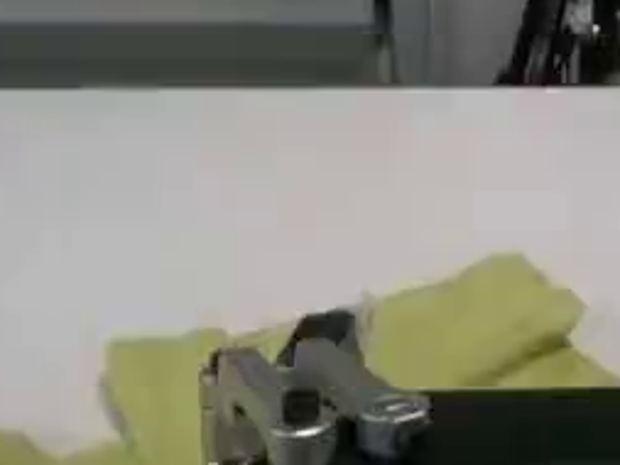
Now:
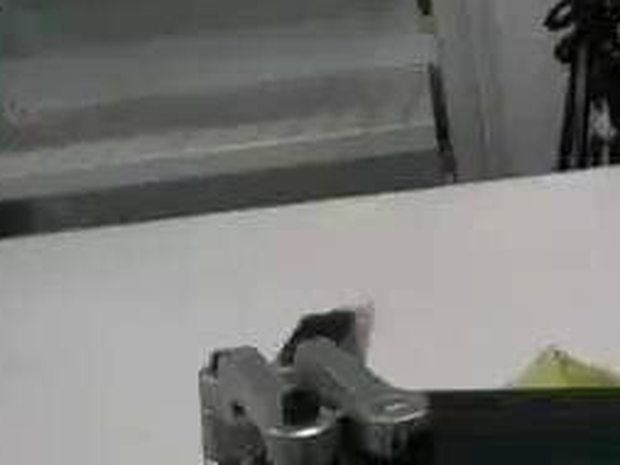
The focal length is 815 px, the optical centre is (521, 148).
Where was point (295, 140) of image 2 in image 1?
out of view
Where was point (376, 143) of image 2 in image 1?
[293, 6]
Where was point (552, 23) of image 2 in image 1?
out of view
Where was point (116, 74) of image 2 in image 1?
out of view
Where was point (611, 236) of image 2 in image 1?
out of view
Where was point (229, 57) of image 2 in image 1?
out of view
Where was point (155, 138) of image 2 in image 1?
out of view
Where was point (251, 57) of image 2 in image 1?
out of view
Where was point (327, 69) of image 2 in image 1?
out of view
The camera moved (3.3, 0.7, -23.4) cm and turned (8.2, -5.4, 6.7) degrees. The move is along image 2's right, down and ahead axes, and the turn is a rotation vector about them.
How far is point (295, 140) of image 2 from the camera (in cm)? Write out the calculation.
Same point in image 1: out of view, so can't triangulate
Depth by eye ≈ 116.7 cm
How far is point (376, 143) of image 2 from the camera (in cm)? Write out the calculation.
Same point in image 1: (293, 6)
Lens distortion: small
Corrected for the turn = (293, 6) rotated by (-8.2, 5.4, -6.7) degrees = (368, 148)
Parallax in x = 368 − 376 = -8 px, too small to triangulate
Depth by eye ≈ 115.3 cm
